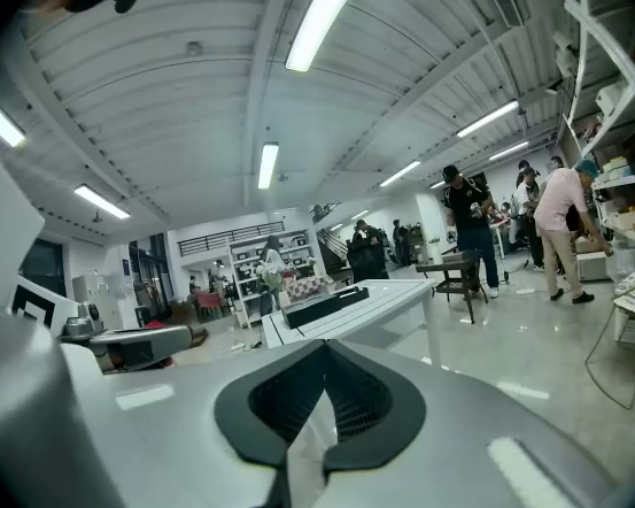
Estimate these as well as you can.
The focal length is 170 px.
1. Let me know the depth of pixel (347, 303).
0.781 meters
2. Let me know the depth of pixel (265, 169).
2.432 meters
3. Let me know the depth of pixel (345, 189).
4.867 meters
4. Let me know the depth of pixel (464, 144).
3.041 meters
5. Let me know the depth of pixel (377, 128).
2.348 meters
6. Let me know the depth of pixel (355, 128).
2.427 meters
